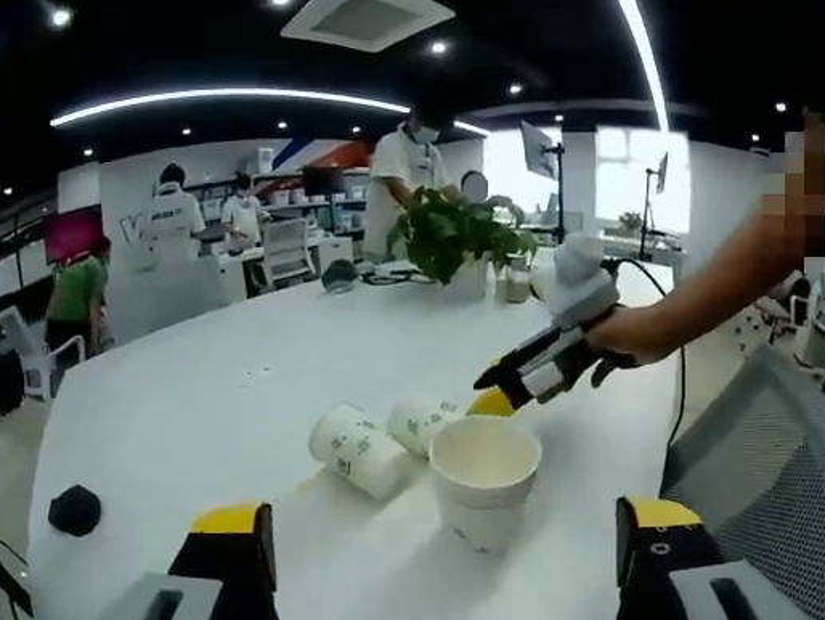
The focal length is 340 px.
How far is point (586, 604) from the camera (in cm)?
18.3
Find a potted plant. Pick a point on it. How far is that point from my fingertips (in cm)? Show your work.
Where the fingertips would meet: at (436, 477), depth ≈ 12.4 cm
Potted plant: at (451, 235), depth ≈ 78.0 cm
Ahead = object depth - fingertip depth = 78.0 - 12.4 = 65.6 cm
Right of the fingertips ≈ 2.4 cm
Down from the fingertips ≈ -31.4 cm
Straight-line distance = √(ahead² + right² + down²) = √(65.6² + 2.4² + (-31.4)²) = 72.8 cm
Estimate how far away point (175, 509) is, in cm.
24.7
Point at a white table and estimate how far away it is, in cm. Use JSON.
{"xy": [195, 411], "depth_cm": 41.6}
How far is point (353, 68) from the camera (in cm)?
298.7
